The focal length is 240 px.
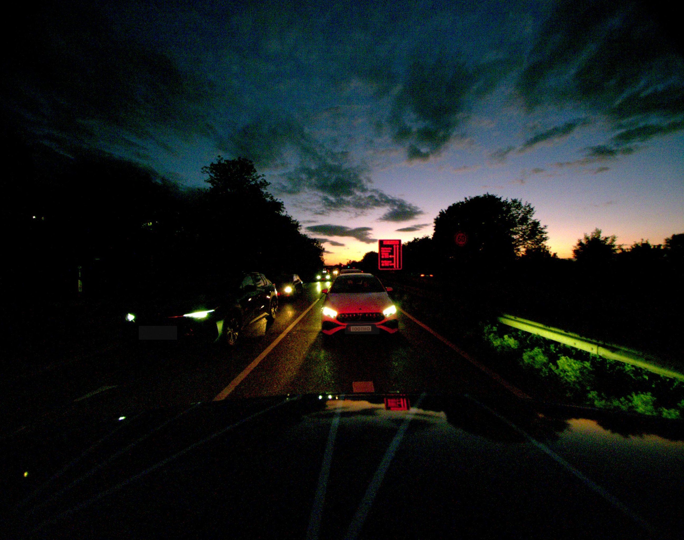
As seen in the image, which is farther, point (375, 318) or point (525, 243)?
point (525, 243)

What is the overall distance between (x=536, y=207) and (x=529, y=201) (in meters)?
1.69

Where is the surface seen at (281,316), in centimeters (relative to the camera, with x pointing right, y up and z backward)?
(-232, -166, -904)

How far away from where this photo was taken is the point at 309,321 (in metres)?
8.02

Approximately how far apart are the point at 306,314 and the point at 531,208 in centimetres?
3251

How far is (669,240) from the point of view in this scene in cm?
5839

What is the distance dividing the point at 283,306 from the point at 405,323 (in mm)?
6562

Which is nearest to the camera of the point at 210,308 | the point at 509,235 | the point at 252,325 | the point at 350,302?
the point at 210,308

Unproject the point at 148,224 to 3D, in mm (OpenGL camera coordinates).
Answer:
(-29390, 7250, -36303)

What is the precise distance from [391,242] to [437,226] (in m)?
17.0

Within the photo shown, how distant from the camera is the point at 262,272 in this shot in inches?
1442

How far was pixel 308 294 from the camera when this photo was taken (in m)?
17.5

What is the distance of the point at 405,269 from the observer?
73374 millimetres

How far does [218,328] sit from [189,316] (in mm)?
542

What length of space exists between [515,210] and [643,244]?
44.4 m

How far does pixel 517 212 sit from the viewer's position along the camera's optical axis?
30084 millimetres

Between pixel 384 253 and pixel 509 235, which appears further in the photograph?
pixel 509 235

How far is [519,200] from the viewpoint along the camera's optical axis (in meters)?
29.8

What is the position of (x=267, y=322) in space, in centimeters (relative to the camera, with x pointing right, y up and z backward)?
(-234, -155, -747)

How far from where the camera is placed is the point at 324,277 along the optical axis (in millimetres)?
37335

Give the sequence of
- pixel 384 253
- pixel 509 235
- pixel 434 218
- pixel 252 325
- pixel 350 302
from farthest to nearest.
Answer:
pixel 434 218 > pixel 509 235 > pixel 384 253 > pixel 252 325 > pixel 350 302

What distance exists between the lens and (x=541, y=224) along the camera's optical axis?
2839cm

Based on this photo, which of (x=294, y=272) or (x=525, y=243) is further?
(x=294, y=272)
